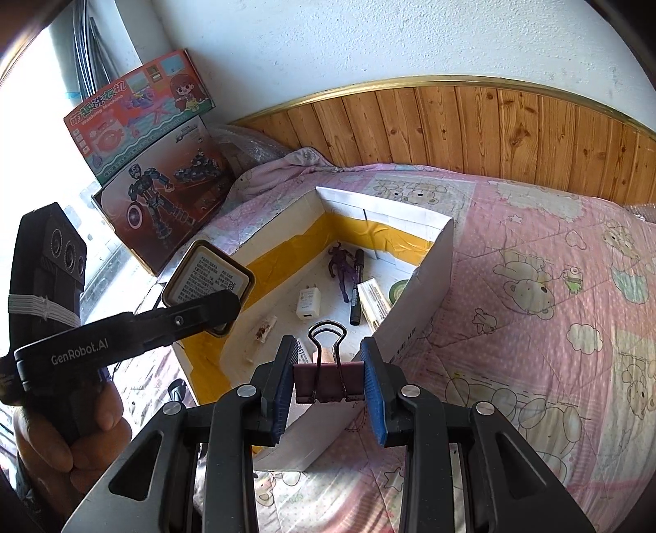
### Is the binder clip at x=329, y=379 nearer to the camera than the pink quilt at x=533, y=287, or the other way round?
Looks like the binder clip.

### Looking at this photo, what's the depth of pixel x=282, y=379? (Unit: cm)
About 8.9cm.

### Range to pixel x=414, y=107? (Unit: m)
Looks like 0.438m.

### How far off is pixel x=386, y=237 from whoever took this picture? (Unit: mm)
That's 342mm.

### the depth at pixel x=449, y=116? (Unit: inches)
16.1in.

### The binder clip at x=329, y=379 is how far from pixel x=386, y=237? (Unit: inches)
Roughly 10.6in.

